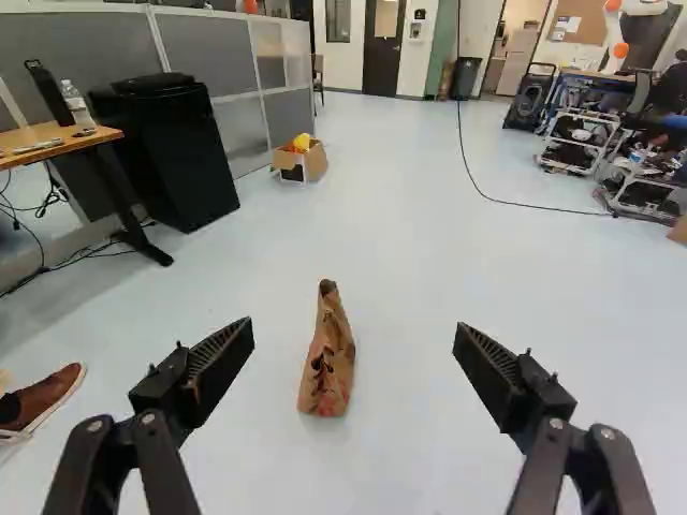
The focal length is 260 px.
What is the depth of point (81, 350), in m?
1.052
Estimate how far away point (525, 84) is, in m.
3.876
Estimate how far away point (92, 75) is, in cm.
126.3
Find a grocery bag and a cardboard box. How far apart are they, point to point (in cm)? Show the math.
Grocery bag: at (327, 366), depth ≈ 78.4 cm
Cardboard box: at (303, 162), depth ≈ 223.4 cm
Gap across the image ≈ 126.9 cm
Depth gap = 223.4 - 78.4 = 145.0 cm
Distance = √(gap across the image² + depth gap²) = √(126.9² + 145.0²) = 192.7 cm
